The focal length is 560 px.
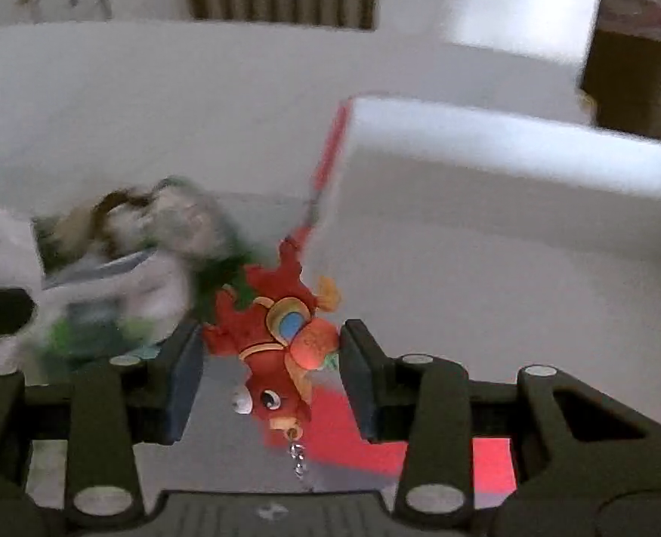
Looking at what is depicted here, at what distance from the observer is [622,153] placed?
1.105 ft

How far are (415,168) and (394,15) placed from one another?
923 mm

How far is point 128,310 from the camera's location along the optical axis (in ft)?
1.091

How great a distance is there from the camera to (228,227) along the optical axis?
1.279 feet

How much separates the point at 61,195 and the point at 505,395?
44.5cm

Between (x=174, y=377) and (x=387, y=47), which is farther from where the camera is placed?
(x=387, y=47)

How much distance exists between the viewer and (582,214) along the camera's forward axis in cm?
38.3

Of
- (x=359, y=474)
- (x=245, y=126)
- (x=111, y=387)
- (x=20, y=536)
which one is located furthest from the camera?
(x=245, y=126)

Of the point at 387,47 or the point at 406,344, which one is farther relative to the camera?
the point at 387,47

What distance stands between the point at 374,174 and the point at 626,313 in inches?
8.45

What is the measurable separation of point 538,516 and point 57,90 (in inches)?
24.52

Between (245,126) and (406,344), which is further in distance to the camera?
(245,126)

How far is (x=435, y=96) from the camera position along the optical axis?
54.6cm

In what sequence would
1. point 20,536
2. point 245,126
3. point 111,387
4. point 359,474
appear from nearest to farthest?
1. point 20,536
2. point 111,387
3. point 359,474
4. point 245,126

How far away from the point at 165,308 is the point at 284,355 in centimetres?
23.0

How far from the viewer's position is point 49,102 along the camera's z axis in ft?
1.733

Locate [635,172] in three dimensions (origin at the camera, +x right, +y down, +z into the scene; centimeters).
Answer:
(20.8, -6.0, 34.1)

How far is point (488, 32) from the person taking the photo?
3.777 feet

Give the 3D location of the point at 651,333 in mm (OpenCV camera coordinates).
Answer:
(232, 51, 360)

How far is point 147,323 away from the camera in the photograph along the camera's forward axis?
33.5 centimetres

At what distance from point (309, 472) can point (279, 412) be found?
0.192m

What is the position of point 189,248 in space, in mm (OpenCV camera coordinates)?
(-91, -13, 360)

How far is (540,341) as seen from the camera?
0.361 meters
